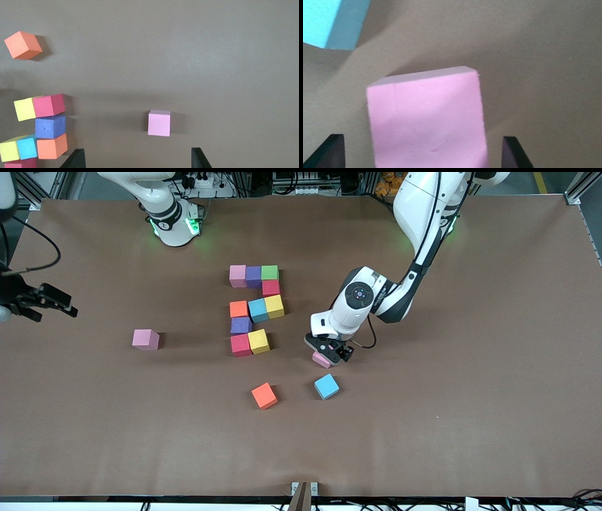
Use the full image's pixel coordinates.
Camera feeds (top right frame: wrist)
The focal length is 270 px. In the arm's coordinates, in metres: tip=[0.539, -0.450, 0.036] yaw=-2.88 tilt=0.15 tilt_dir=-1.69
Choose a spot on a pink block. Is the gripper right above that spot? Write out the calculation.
Pink block: at (427, 128)
Spot straight below the gripper: (423, 150)
Gap right in the picture: about 0.003 m
Gap up in the picture: about 0.018 m
Picture right, in the arm's axes = (cos(yaw), sin(yaw)) = (cos(-2.88), sin(-2.88)) = (-0.966, -0.259)
Picture up, in the arm's axes = (-sin(yaw), cos(yaw)) = (0.259, -0.966)
Move = gap right * picture right + gap up * picture up = 0.003 * (-0.966, -0.259) + 0.018 * (0.259, -0.966) = (0.002, -0.018) m
Target = tip + move = (0.539, -0.450) + (0.002, -0.018) = (0.541, -0.468) m
Length of the move = sqrt(0.002^2 + (-0.018)^2) = 0.018 m
Lined up (within 0.02 m)? 0.018 < 0.02, so yes
